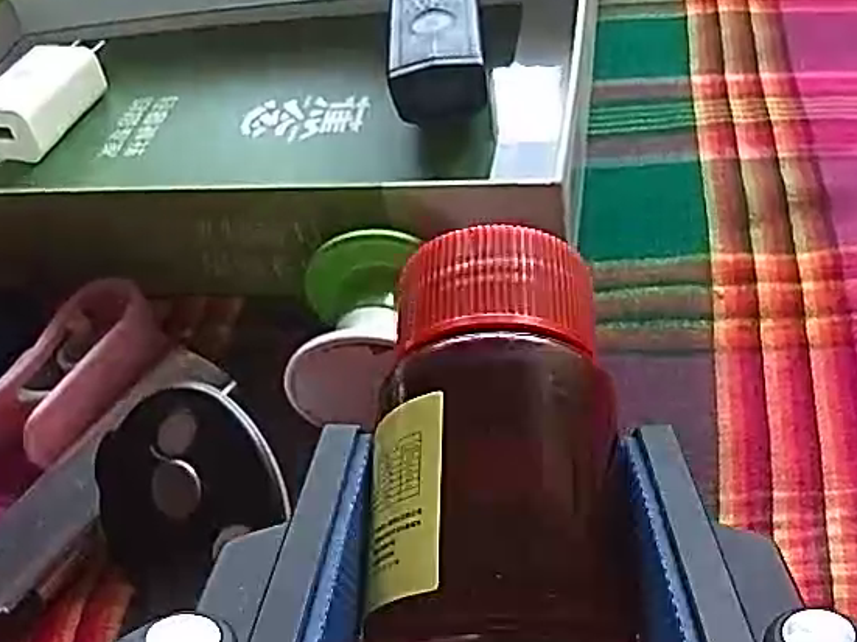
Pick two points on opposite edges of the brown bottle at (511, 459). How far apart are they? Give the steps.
Actual size ≈ 2.8 cm
Edges: (374, 459), (615, 459)
Apparent size = 615 − 374 = 241 px
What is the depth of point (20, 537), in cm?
17.4
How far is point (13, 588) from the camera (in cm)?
16.4
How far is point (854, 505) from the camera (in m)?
0.17
